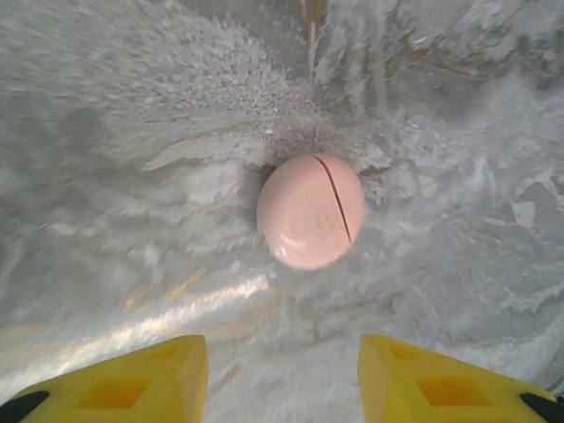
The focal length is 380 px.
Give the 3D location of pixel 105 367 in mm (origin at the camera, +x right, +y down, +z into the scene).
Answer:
(-34, 30, 72)

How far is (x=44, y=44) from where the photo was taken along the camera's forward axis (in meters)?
0.11

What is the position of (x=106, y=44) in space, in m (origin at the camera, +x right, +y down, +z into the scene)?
(-0.057, -0.054, 0.121)

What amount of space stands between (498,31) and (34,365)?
0.28 metres

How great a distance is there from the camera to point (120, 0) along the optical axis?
0.12 meters

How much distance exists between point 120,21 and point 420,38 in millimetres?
140

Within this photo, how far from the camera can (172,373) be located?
0.229ft

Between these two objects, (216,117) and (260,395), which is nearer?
(216,117)

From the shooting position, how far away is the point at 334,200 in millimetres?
154

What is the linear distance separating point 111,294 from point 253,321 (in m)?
0.06

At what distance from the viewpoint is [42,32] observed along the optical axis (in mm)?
112

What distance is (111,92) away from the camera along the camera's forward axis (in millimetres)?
124

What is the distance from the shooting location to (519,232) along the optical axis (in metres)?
0.27

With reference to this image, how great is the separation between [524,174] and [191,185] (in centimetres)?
23.3

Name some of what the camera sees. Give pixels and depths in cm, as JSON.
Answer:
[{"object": "case", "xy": [311, 211], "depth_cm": 15.0}]

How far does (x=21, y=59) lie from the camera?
0.11m

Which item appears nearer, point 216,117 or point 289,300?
point 216,117

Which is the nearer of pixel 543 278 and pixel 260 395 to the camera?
pixel 260 395
